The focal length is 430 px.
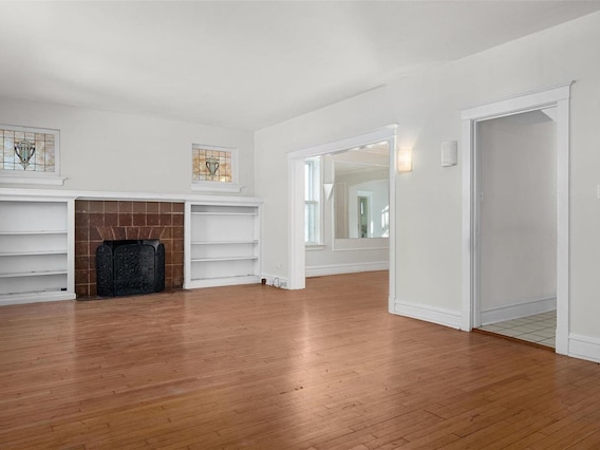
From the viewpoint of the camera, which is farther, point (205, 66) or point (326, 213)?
point (326, 213)

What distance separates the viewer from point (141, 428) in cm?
222

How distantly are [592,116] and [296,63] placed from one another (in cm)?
273

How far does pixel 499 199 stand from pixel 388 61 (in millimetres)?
1895

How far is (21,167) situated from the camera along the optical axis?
5.92 metres

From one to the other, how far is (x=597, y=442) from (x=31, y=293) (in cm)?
637

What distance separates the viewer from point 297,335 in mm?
4157

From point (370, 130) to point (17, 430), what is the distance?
4637 mm

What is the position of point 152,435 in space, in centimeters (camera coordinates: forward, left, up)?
(214, 75, -107)

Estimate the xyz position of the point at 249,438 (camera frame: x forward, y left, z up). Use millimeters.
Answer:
(2111, 251, -1065)

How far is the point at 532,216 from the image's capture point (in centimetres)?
501

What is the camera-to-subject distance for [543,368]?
3241mm

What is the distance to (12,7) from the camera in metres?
3.28

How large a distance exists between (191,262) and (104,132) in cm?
247

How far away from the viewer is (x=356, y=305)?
18.8 ft

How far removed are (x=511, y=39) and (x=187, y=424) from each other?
4.10 meters

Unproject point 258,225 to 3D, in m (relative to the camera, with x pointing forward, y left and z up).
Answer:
(7.72, 0.76, -0.01)

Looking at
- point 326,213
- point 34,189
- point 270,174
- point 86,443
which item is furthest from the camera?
point 326,213

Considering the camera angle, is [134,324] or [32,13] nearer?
[32,13]

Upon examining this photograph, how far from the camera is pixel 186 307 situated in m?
5.50

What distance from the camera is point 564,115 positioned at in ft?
11.8

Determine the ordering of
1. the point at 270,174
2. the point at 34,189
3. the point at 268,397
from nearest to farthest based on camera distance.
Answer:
the point at 268,397 < the point at 34,189 < the point at 270,174

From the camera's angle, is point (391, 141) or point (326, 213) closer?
point (391, 141)
